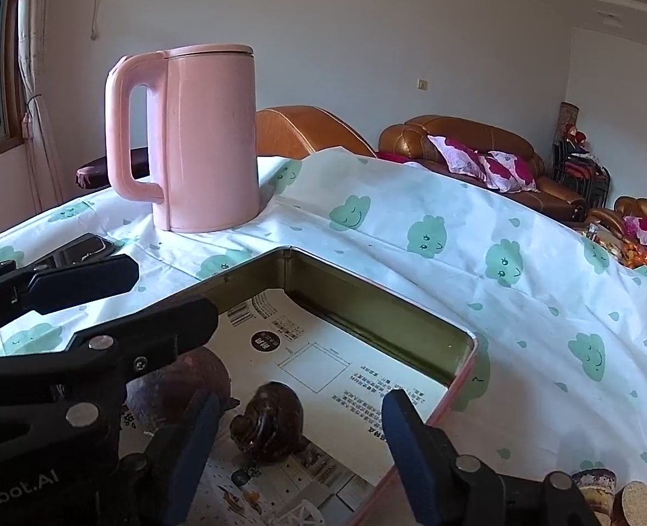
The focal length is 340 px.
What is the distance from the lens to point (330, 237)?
0.341 meters

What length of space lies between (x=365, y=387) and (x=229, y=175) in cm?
27.7

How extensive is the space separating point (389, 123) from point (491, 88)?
1346mm

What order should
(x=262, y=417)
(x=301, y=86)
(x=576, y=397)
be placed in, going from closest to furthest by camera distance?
1. (x=262, y=417)
2. (x=576, y=397)
3. (x=301, y=86)

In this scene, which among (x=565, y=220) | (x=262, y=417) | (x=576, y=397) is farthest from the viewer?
(x=565, y=220)

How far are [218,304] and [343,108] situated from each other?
8.363 feet

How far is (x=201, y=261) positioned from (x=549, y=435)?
0.312 metres

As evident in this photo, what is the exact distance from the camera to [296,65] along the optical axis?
2.139 m

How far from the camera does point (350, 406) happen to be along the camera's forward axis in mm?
175

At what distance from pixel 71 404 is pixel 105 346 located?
0.077 ft

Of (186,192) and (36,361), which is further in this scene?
(186,192)

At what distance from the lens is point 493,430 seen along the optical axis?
0.164 m

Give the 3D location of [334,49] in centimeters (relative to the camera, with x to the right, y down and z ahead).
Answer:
(10.9, -161.4, 217.8)

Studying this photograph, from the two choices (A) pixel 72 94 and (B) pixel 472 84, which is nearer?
(A) pixel 72 94

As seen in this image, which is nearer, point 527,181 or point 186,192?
point 186,192

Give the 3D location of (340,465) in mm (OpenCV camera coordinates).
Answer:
(10, 96, 142)

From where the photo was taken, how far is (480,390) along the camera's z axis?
191 millimetres

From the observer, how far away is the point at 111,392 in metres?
0.063

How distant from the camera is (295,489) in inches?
5.08

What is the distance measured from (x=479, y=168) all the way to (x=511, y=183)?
423 mm

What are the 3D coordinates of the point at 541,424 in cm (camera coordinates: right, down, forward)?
(14.3, 9.7, 16.6)

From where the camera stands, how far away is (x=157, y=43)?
65.13 inches

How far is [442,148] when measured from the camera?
7.682 ft
